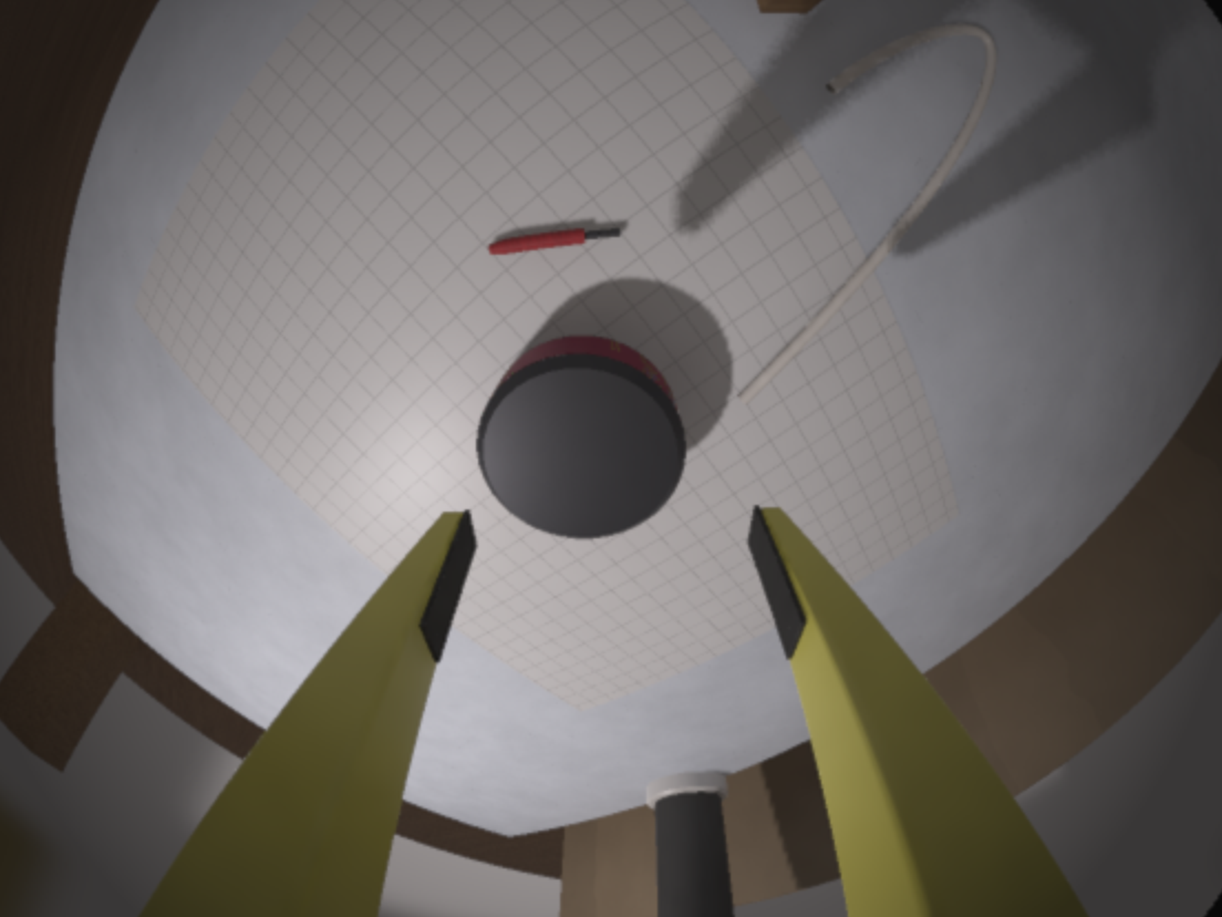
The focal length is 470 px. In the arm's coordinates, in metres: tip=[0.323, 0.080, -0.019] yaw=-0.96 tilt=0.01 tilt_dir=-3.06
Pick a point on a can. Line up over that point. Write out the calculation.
Can: pixel (581, 439)
Spot straight below the gripper: (611, 427)
Gap right in the image ~ -0.012 m
Gap up in the image ~ -0.005 m
Image right, in the arm's axes = (cos(yaw), sin(yaw)) = (cos(-0.96), sin(-0.96)) = (0.574, -0.819)
Image up, in the arm's axes = (-sin(yaw), cos(yaw)) = (0.819, 0.574)
Move = gap right * image right + gap up * image up = -0.012 * (0.574, -0.819) + (-0.005) * (0.819, 0.574) = (-0.011, 0.007) m
New position = tip + move = (0.323, 0.080) + (-0.011, 0.007) = (0.312, 0.087) m
Distance to move = sqrt((-0.011)**2 + 0.007**2) = 0.013 m
Already lined up (within 0.02 m)? 0.013 < 0.02, so yes
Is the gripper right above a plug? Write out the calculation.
Plug: pixel (550, 240)
Spot straight below the gripper: (611, 427)
Gap right in the image ~ -0.022 m
Gap up in the image ~ 0.068 m
Image right, in the arm's axes = (cos(yaw), sin(yaw)) = (cos(-0.96), sin(-0.96)) = (0.574, -0.819)
Image up, in the arm's axes = (-sin(yaw), cos(yaw)) = (0.819, 0.574)
Move = gap right * image right + gap up * image up = -0.022 * (0.574, -0.819) + 0.068 * (0.819, 0.574) = (0.043, 0.057) m
New position = tip + move = (0.323, 0.080) + (0.043, 0.057) = (0.366, 0.137) m
Distance to move = sqrt(0.043**2 + 0.057**2) = 0.071 m
Lined up (within 0.02 m)? 0.071 >= 0.02, so no
